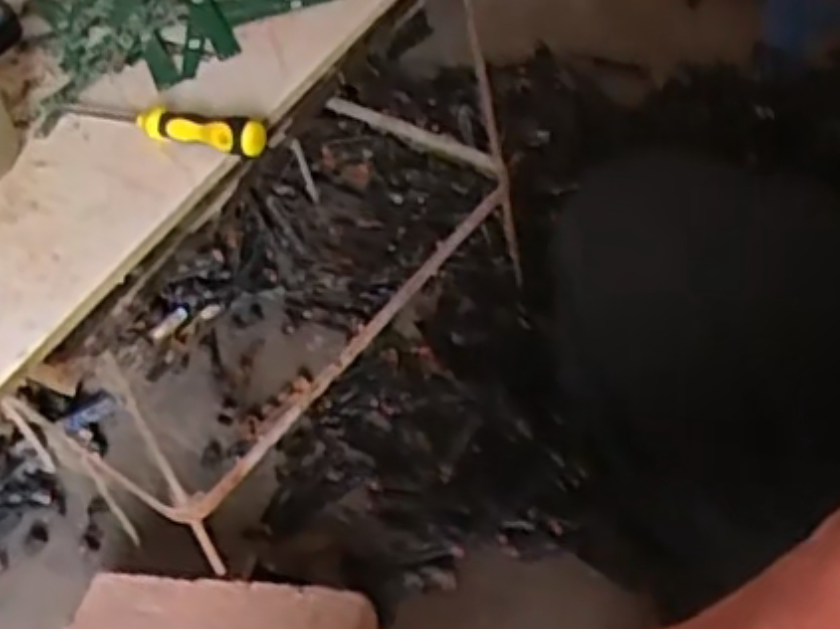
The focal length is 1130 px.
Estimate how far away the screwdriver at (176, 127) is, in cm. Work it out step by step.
Opposite edges: (61, 104), (268, 145)
Physical size parallel to the image plane ≈ 12.7 cm
Size in the image = √((268 − 61)² + (145 − 104)²) = 211 px
Depth = focal length × physical size / size in the image = 1130 × 12.7 / 211 = 68.0 cm
